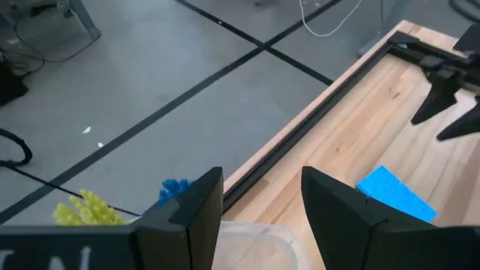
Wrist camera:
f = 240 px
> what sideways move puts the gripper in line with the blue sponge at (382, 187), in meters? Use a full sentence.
For the fingers to line up with the blue sponge at (382, 187), the hand should shift 0.220 meters right.
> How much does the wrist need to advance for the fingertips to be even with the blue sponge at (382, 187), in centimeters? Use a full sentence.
Along where the gripper points, the separation between its tips and the blue sponge at (382, 187) is 24.8 centimeters.
